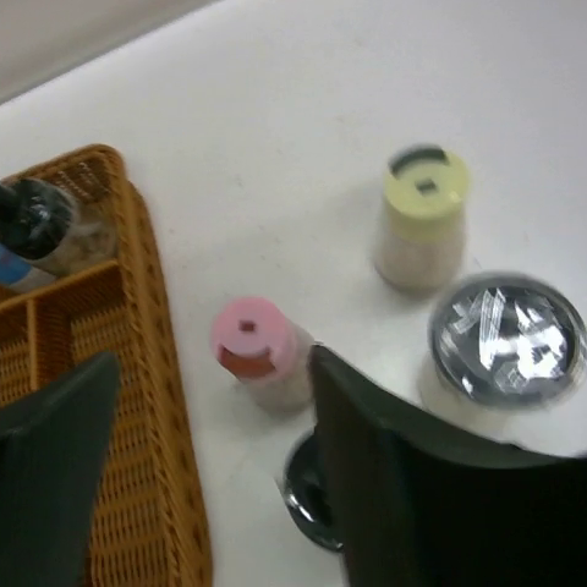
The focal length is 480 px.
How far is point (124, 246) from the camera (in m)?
0.39
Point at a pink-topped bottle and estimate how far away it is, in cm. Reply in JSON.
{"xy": [257, 343], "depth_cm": 27.2}
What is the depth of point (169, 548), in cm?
29.2
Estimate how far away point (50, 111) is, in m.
0.56
